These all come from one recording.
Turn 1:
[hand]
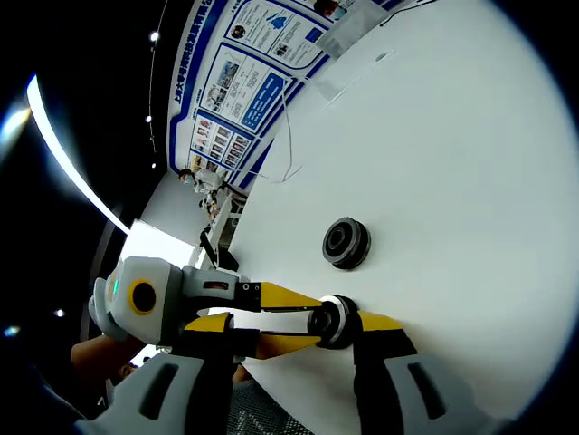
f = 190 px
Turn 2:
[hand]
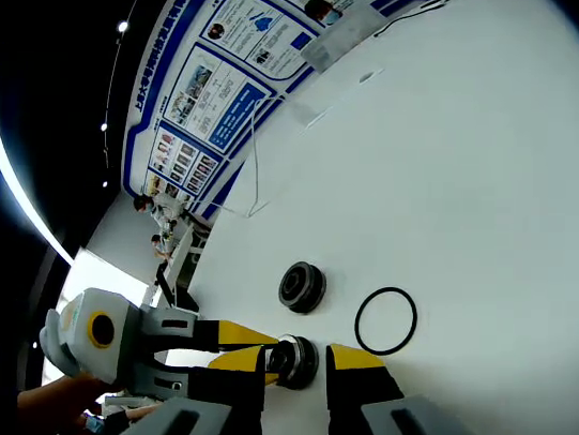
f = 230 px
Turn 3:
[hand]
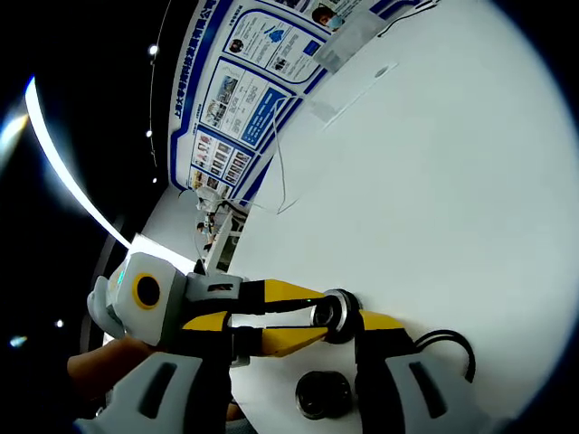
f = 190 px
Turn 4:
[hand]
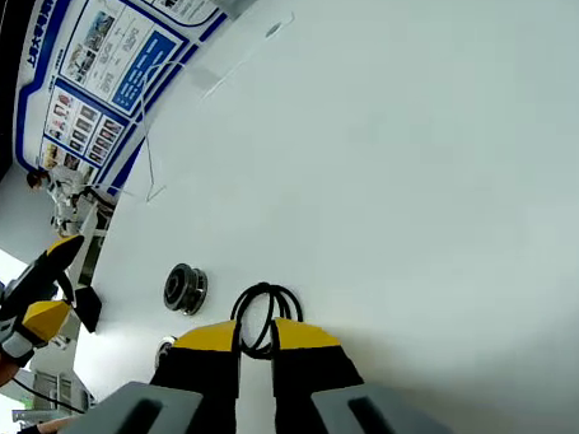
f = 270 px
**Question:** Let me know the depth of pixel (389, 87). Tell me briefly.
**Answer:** 15.9 cm from the camera.

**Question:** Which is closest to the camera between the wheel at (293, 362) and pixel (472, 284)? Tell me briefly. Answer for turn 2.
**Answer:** Pixel (472, 284) is in front.

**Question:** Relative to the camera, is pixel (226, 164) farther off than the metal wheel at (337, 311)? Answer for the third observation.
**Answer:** Yep

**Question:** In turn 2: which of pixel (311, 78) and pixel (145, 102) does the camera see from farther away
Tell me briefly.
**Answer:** That's pixel (145, 102).

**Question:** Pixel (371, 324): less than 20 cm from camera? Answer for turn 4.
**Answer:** Yep

